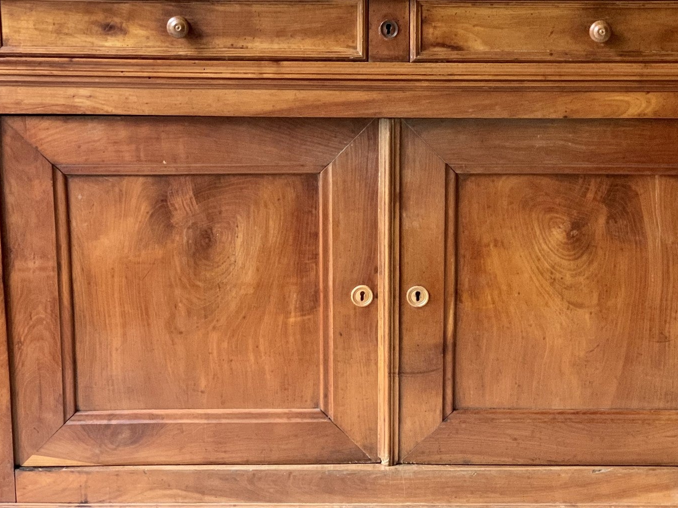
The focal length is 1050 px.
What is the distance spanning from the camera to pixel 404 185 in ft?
5.21

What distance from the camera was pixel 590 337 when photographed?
64.1 inches

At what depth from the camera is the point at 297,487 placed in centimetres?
167

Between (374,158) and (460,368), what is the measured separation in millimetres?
359

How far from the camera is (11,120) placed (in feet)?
5.18

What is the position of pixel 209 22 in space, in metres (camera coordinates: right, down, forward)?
(-0.19, -0.34, 1.53)

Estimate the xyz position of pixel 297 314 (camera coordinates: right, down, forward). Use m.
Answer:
(-0.07, 0.10, 1.64)

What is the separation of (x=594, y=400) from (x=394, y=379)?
0.32m

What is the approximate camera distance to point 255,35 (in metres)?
1.53

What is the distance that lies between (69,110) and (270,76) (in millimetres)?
302

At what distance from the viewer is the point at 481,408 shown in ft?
5.43

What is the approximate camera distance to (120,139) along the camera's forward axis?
1.58 m

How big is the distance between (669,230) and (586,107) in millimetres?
235

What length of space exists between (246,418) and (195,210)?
0.34 m

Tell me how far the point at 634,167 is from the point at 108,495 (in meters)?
0.97

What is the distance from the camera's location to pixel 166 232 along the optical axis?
1616mm

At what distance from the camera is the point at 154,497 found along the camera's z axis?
167cm

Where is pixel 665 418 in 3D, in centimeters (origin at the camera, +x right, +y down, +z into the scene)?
(52, 26, 164)
